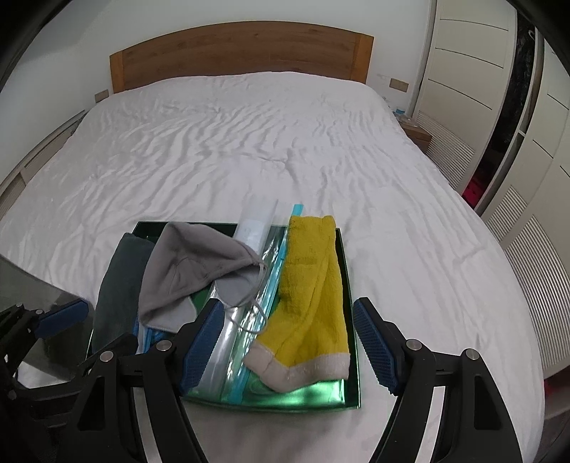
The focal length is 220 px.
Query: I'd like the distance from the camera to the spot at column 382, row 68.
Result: 1051 mm.
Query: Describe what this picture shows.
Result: A green tray holding folded cloths and some clear and blue items sits on a bed with a white sheet, with black gripper parts at the bottom edge.
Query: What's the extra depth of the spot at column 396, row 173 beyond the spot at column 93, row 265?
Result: 169 mm.
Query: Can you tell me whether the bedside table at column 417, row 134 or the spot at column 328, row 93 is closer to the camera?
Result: The spot at column 328, row 93.
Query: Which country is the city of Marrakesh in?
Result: Marrakesh is in Morocco.
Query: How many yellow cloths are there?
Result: One
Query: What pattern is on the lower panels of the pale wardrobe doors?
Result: They have rows of narrow horizontal slats.
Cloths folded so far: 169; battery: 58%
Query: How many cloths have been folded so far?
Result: 169 cloths
